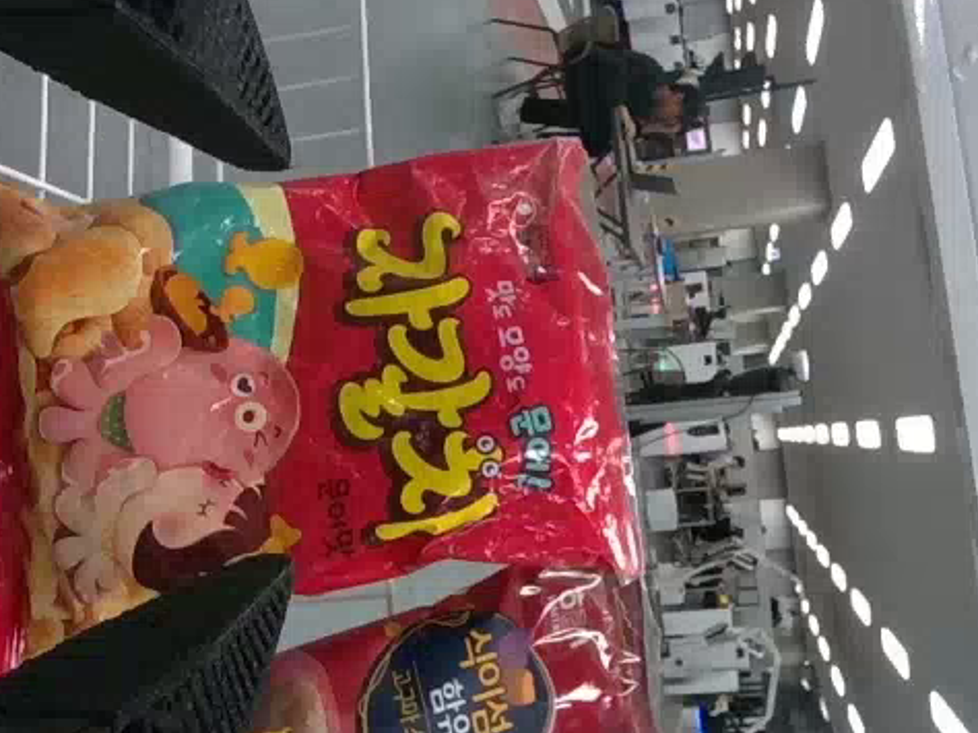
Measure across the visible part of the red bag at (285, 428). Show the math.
True size ≈ 14.8 cm
Edges: (255, 187), (306, 591)
Size in pixels = √((306 − 255)² + (591 − 187)²) = 407 px
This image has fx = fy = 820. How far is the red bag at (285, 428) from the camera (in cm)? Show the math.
Depth = focal length × true size / size in pixels = 820 × 14.8 / 407 = 29.8 cm
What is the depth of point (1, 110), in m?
0.298
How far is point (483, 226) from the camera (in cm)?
31.4
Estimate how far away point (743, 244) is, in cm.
599.3
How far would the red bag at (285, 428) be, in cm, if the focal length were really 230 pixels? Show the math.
Depth = focal length × true size / size in pixels = 230 × 14.8 / 407 = 8.4 cm
